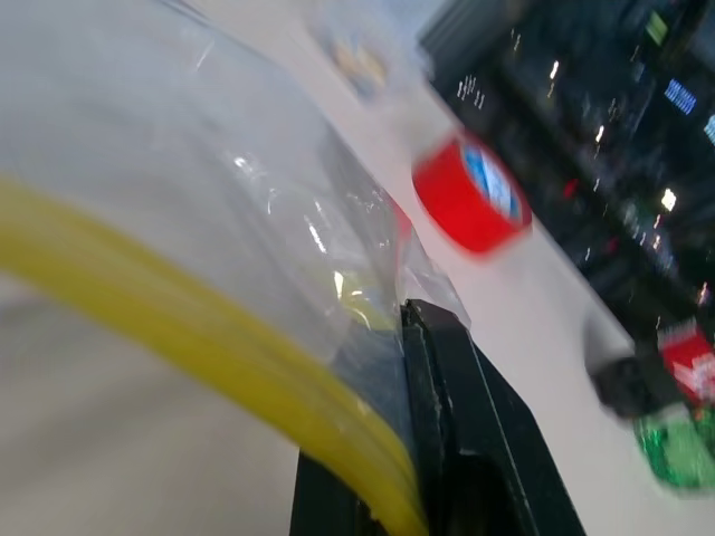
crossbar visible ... no
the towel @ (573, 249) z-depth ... no towel visible
depth reading for the yellow strip @ (169, 324) ... 2.8 inches
